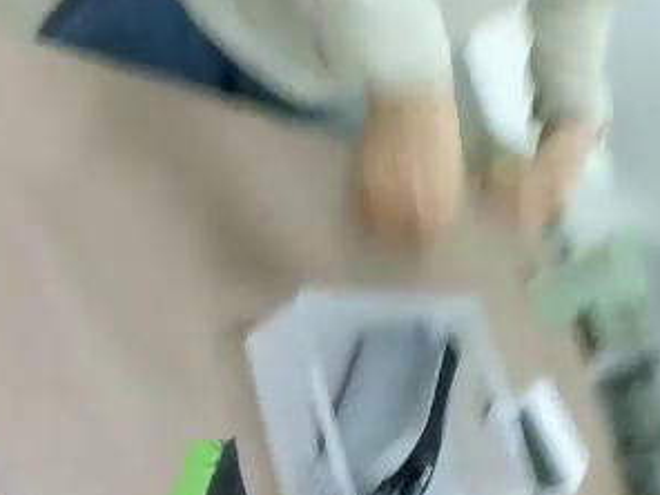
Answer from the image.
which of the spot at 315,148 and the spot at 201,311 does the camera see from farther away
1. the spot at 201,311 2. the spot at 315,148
2. the spot at 315,148

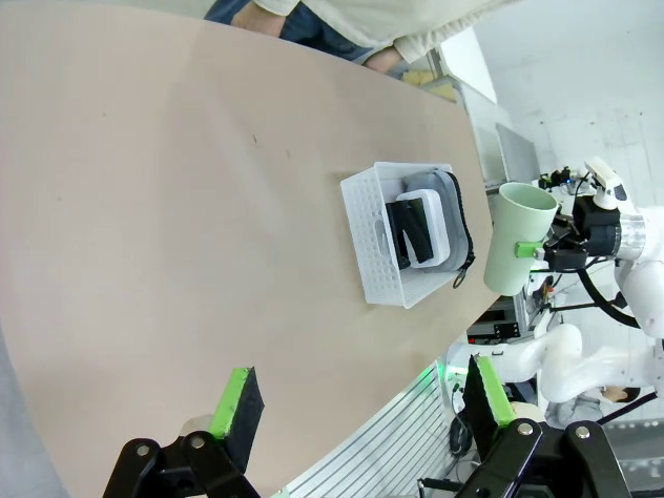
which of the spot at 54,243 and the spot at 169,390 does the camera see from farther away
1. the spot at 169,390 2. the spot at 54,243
1. the spot at 169,390

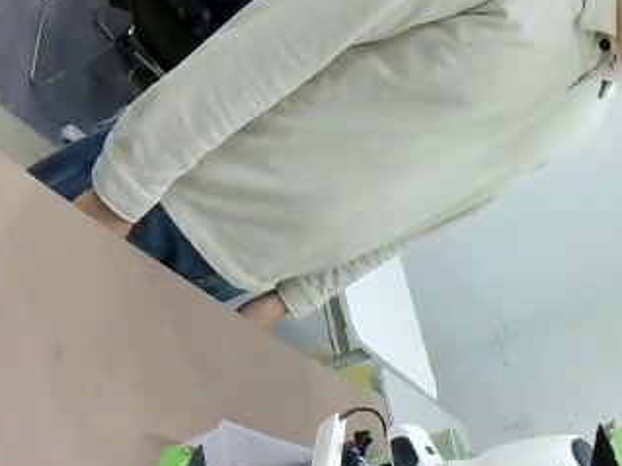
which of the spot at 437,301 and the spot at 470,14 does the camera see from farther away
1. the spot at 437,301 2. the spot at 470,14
1. the spot at 437,301

